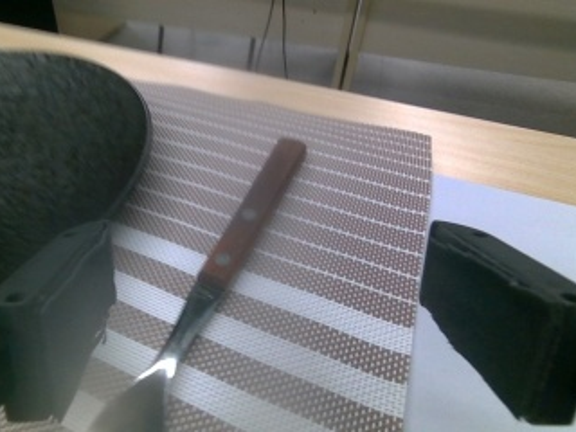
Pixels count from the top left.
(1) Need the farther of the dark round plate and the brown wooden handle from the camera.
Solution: Of the two, the dark round plate and the brown wooden handle, the farther is the dark round plate.
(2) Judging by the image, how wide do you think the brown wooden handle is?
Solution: The real width of the brown wooden handle is roughly 1.3 centimetres.
